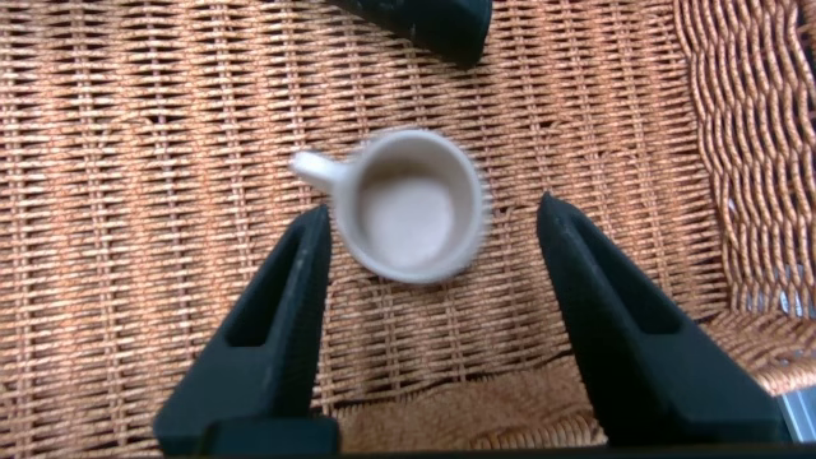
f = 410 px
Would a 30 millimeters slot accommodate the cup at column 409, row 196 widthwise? nope
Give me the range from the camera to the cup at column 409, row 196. It's about 172 millimeters away.
